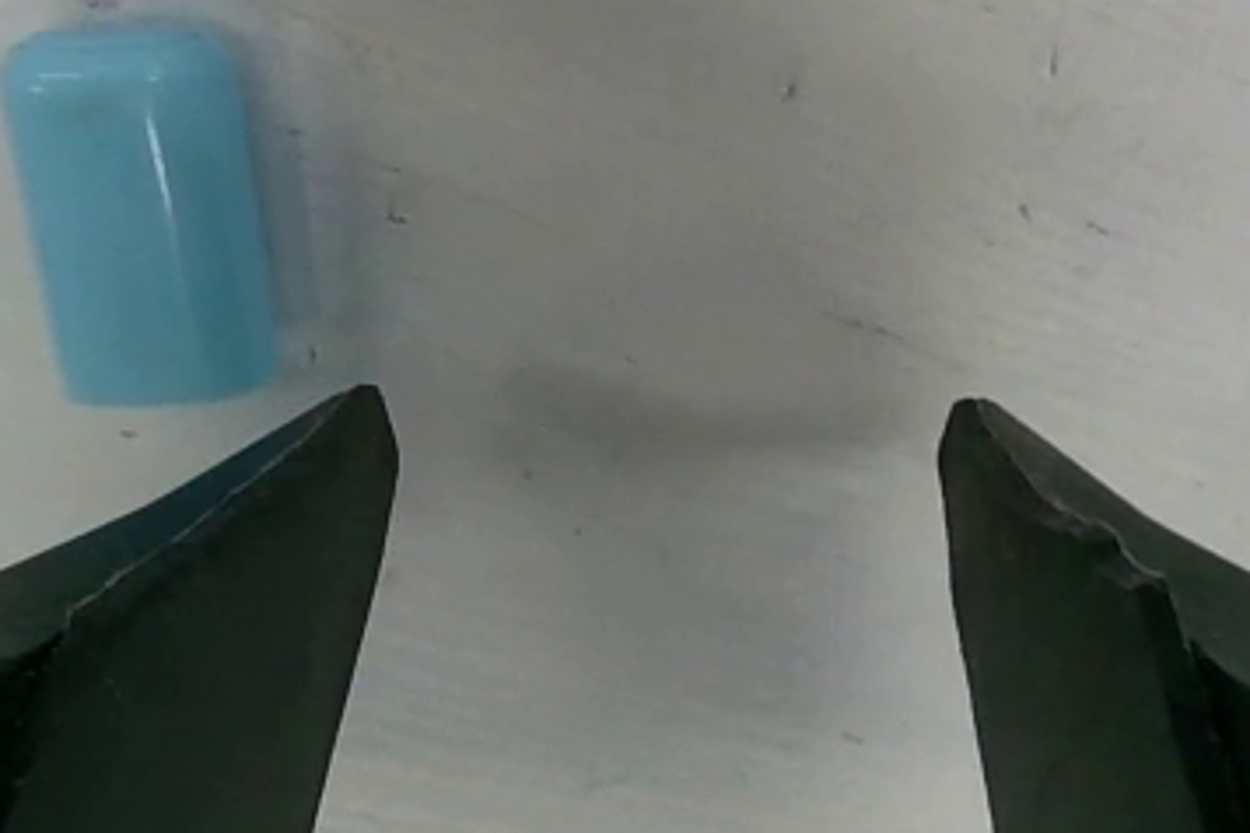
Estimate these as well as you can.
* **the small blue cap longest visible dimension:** 4 cm
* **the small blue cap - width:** 2 cm
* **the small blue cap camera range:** 14 cm
